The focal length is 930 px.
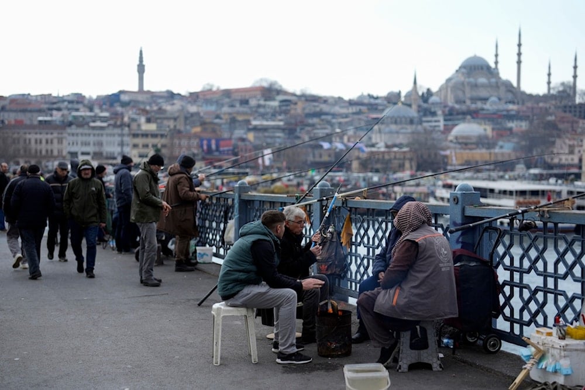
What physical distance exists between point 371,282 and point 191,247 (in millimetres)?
4735

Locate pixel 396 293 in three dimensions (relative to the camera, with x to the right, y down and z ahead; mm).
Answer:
(569, 539, 5094)

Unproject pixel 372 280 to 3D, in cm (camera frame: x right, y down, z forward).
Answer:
(50, 53, 575)

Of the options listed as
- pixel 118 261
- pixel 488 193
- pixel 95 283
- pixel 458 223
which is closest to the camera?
pixel 458 223

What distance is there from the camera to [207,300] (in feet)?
25.0

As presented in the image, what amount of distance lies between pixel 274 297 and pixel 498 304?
4.30ft

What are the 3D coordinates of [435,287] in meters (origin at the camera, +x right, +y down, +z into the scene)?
(0.78, 0.50, 5.06)

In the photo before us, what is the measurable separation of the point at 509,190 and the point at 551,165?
43.7 ft

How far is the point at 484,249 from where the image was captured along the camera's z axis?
222 inches

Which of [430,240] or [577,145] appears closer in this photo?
[430,240]

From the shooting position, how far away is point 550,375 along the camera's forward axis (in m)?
4.58

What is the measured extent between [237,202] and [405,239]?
4.48 meters

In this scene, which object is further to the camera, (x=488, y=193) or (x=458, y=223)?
(x=488, y=193)

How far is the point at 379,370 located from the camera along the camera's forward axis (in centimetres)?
457

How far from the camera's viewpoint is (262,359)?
553 cm

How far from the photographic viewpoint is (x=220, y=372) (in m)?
5.21

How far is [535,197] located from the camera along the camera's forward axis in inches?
1994

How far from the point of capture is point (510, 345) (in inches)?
409

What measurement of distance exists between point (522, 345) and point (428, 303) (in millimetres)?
813

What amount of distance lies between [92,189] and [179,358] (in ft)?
13.7

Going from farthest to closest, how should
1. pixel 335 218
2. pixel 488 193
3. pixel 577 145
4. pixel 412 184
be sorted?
pixel 412 184
pixel 488 193
pixel 577 145
pixel 335 218

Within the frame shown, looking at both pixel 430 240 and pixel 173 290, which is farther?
pixel 173 290

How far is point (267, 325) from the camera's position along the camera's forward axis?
615 cm
